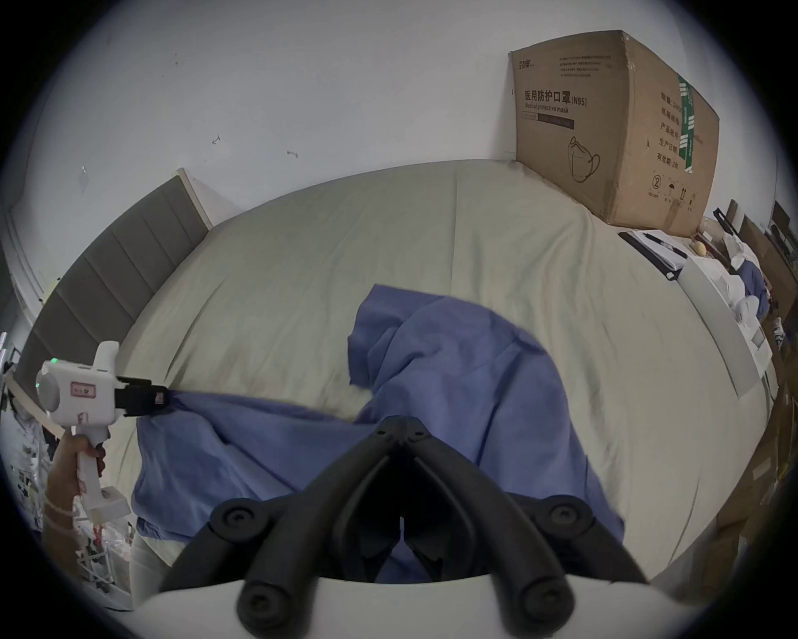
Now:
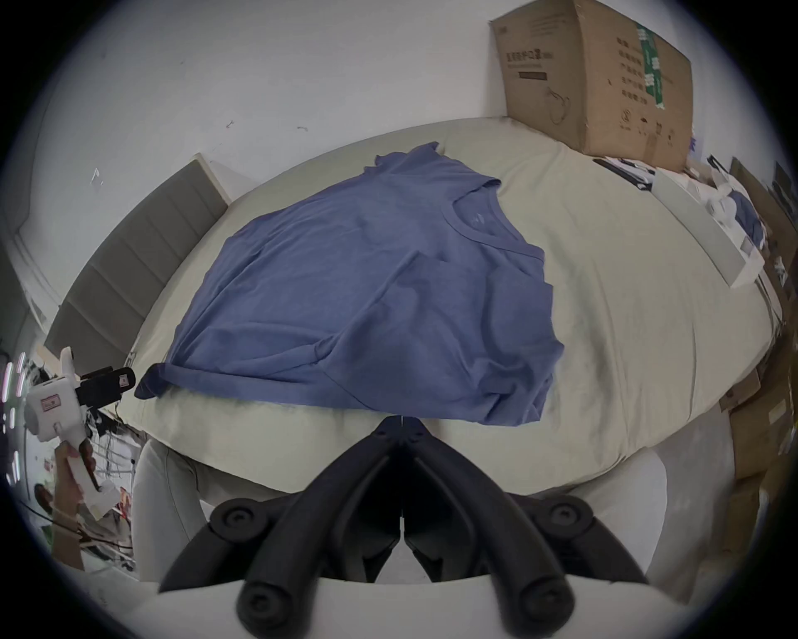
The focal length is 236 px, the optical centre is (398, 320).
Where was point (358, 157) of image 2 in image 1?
[353, 195]
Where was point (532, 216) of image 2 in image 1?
[573, 349]
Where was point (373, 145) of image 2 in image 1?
[369, 182]
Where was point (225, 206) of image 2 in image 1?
[206, 230]
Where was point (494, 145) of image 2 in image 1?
[513, 206]
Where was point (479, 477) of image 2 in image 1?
on the gripper
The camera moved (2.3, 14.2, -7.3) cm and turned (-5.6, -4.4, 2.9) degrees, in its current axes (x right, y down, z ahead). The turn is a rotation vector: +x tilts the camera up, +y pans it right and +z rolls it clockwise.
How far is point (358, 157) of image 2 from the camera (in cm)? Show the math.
Same point in image 1: (353, 195)
Lens distortion: too large to triangulate
Depth by eye ~ 64.2 cm
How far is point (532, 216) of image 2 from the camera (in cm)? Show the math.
Same point in image 1: (573, 349)
Lens distortion: too large to triangulate
Depth by eye ~ 26.8 cm
